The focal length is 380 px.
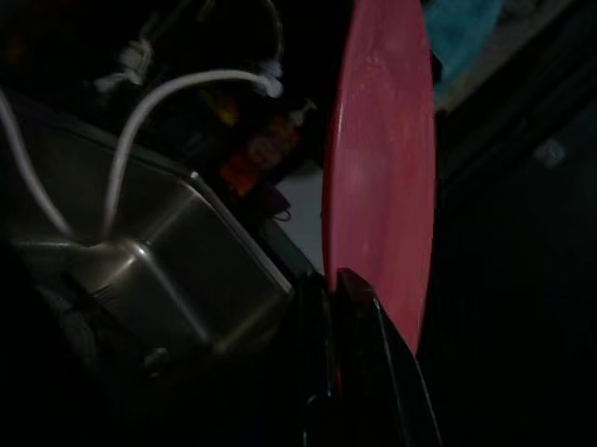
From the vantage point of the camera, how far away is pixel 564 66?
0.885 m

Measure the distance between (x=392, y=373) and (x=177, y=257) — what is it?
0.712 metres

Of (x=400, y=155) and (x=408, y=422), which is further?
(x=400, y=155)

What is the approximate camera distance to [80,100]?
19.90 inches

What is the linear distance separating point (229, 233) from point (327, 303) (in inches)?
25.94

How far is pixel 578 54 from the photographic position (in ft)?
2.897

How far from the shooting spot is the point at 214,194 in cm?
76.4

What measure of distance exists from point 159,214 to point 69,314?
0.869 ft

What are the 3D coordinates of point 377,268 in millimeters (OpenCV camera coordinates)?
(39, 24, 198)

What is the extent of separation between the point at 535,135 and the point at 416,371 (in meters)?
1.011

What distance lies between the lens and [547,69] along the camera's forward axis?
35.19 inches

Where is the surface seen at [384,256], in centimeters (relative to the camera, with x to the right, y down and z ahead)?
(4.5, 1.9, 20.7)

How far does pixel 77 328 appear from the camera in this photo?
0.471 metres

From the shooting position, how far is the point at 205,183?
0.767 metres

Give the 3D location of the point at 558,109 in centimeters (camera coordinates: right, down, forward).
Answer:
(60.6, -26.9, 88.6)

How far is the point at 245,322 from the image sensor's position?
696 mm

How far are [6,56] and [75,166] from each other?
0.144 m

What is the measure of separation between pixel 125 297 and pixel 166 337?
0.337ft

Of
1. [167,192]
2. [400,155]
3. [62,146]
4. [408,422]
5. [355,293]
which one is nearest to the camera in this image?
[408,422]

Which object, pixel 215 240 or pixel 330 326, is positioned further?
pixel 215 240

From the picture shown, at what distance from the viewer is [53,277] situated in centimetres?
55.1

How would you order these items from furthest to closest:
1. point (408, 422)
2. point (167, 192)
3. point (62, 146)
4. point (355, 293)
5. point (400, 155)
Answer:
point (167, 192) > point (62, 146) > point (400, 155) > point (355, 293) > point (408, 422)

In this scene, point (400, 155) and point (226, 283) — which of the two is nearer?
point (400, 155)
